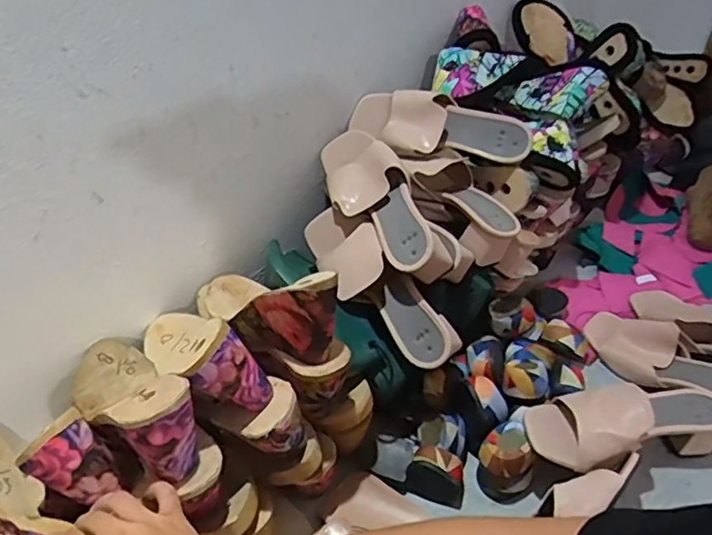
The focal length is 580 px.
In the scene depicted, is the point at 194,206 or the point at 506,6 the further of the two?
the point at 506,6

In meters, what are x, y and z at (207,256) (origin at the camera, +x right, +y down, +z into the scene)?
(-0.180, -0.013, 0.699)

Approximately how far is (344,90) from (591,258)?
1.581 feet

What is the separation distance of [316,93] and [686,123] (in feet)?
2.193

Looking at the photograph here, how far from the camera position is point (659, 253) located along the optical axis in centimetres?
90.3

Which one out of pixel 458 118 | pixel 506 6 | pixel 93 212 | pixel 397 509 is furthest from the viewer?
pixel 506 6

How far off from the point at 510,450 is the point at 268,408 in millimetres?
272

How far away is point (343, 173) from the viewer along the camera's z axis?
0.708 metres

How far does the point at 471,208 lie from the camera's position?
2.358 ft

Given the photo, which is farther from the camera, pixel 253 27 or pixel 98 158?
pixel 253 27

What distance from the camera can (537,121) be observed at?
2.662ft

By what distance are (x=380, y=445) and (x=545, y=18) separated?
661mm

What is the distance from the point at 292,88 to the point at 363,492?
47.3 cm

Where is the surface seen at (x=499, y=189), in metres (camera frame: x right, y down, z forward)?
(0.185, -0.101, 0.745)

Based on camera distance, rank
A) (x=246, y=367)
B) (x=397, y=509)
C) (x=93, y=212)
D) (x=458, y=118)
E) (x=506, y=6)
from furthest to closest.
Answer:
1. (x=506, y=6)
2. (x=458, y=118)
3. (x=397, y=509)
4. (x=93, y=212)
5. (x=246, y=367)

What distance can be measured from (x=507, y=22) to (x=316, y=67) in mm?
397

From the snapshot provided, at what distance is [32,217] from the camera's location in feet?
1.690

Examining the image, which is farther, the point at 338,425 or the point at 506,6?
the point at 506,6

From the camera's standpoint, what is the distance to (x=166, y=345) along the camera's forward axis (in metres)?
0.642

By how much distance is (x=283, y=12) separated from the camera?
623 mm

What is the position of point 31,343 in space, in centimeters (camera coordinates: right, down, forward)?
(-32.5, 7.6, 57.5)

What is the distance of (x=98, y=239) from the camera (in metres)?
0.574

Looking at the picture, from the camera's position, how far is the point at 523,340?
75.7cm
